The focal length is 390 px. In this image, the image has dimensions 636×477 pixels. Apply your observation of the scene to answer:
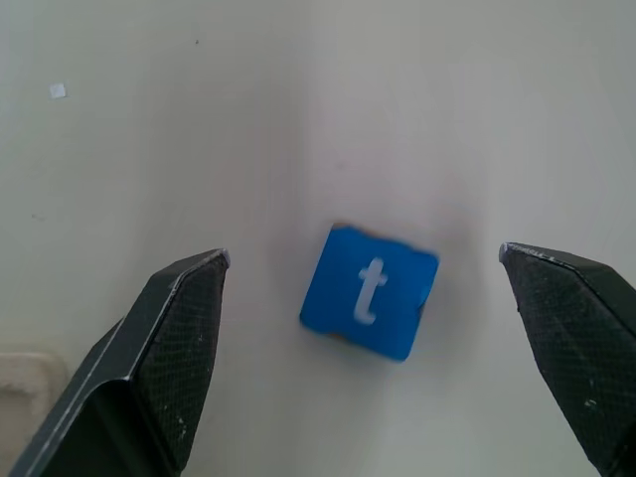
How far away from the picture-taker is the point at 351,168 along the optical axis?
122 millimetres

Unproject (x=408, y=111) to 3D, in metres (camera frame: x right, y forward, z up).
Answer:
(0.031, 0.126, 0.041)

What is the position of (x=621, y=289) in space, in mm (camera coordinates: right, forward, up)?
(54, 67, -9)

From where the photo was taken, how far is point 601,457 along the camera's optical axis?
6.5cm

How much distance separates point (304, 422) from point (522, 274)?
0.07m

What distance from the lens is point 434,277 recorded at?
115 millimetres

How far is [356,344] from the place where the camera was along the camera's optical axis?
4.13 inches

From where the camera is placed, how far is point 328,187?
121 millimetres

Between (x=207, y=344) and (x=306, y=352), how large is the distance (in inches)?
1.45

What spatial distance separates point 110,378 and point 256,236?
0.212 ft

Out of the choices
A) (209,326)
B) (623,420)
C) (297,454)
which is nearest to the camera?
(623,420)

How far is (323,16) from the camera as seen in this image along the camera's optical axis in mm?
130

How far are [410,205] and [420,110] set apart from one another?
0.03m

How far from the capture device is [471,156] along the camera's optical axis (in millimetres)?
123

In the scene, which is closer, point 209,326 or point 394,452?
point 209,326

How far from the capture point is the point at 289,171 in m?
0.12

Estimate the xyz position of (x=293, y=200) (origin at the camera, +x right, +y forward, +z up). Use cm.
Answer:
(-0.6, 12.0, 1.1)

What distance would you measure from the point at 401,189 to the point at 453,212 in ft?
0.06

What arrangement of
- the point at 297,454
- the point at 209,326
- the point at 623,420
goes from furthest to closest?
the point at 297,454
the point at 209,326
the point at 623,420

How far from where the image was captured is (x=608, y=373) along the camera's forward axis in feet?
0.21

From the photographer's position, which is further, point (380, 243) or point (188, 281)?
point (380, 243)

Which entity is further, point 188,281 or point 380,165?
point 380,165
